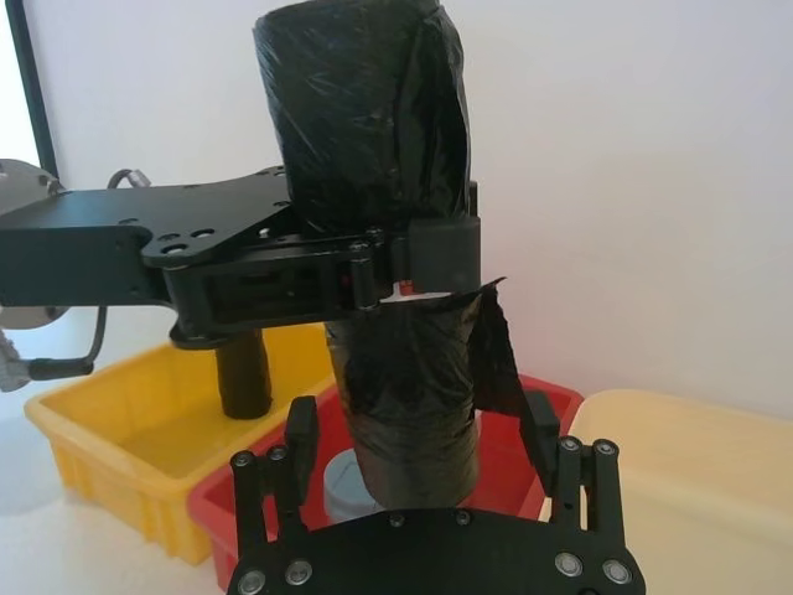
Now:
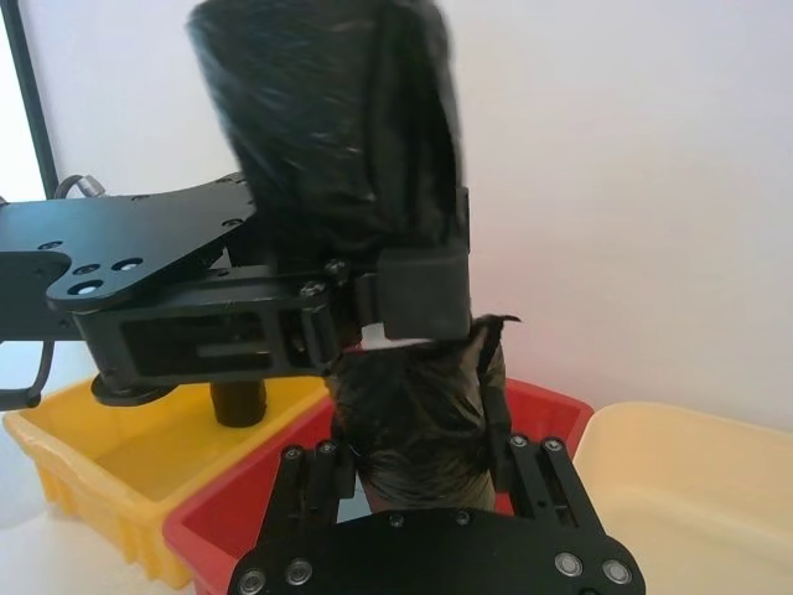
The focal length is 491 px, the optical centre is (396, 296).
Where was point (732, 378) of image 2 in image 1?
[712, 368]
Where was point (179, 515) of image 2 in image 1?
[201, 490]
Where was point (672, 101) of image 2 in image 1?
[653, 110]
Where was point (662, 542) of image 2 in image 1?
[648, 519]
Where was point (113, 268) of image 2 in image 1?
[191, 236]
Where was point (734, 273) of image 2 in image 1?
[712, 269]
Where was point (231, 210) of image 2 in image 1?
[276, 195]
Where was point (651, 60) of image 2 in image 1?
[633, 72]
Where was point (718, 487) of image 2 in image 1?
[699, 468]
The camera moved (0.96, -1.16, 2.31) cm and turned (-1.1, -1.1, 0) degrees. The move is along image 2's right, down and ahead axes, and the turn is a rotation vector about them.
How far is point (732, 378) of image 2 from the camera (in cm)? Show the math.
Match in image 1: (712, 368)
Lens distortion: small
With the camera's turn undone = (712, 368) rotated by (1.1, 1.1, 0) degrees = (725, 359)
Parallax in y = 359 - 378 = -19 px
Pixels from centre = 359 - 296 = 63 px
Depth = (focal length · move down - pixels from centre · move ahead) / parallax = (491 · (-1.16) - 63 · 2.31) / (-19) = (-569.56 - 145.53) / (-19) = -715.09 / (-19) = 37.6 cm
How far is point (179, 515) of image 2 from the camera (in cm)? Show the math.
Match in image 1: (201, 490)
Lens distortion: small
With the camera's turn undone = (201, 490) rotated by (1.1, 1.1, 0) degrees = (213, 478)
Parallax in y = 478 - 515 = -37 px
Pixels from centre = 478 - 296 = 182 px
Depth = (focal length · move down - pixels from centre · move ahead) / parallax = (491 · (-1.16) - 182 · 2.31) / (-37) = (-569.56 - 420.42) / (-37) = -989.98 / (-37) = 26.8 cm
